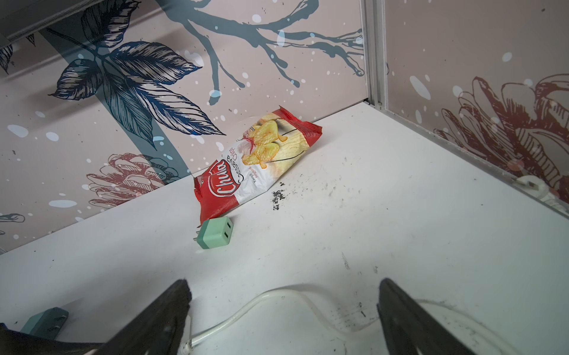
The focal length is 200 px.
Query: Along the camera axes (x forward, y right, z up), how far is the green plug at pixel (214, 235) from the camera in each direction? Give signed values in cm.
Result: (30.9, -10.7, -9.0)
